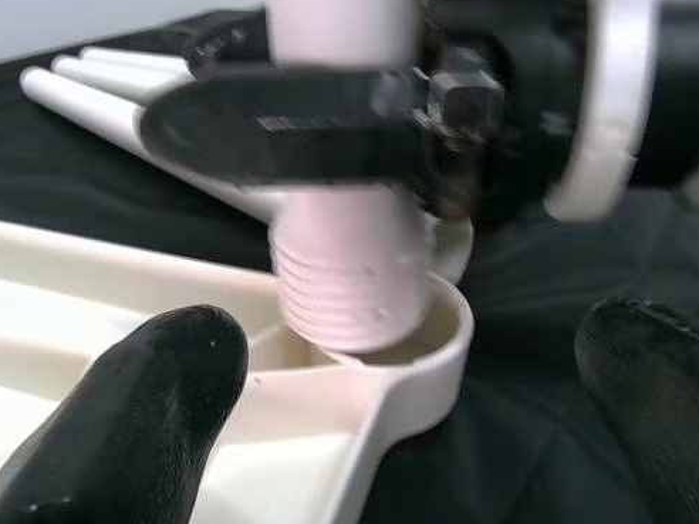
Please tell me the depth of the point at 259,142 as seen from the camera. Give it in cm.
11.4 centimetres.
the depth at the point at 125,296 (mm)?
217 millimetres.
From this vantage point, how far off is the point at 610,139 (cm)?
11.3 centimetres.
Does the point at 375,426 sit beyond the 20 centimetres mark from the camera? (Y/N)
N.
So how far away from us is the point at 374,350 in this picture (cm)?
16.8 centimetres.
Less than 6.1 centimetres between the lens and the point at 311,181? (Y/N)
N.
